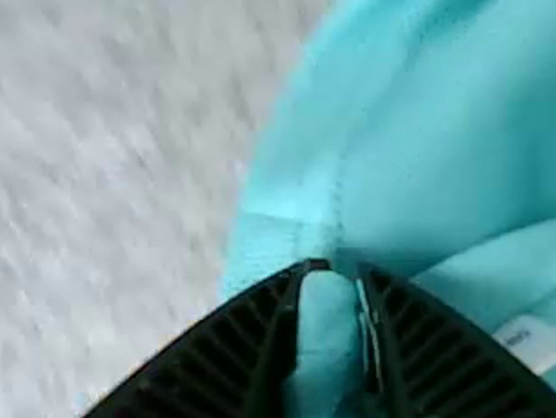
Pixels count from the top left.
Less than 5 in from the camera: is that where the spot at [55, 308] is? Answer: No
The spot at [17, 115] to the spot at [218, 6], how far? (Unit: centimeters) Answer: 6.0 cm
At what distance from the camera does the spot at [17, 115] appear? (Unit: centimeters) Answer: 20.9 cm
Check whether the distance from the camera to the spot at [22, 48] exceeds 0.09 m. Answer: Yes
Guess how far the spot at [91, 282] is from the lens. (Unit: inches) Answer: 9.4 in
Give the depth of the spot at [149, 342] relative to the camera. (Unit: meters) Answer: 0.250 m
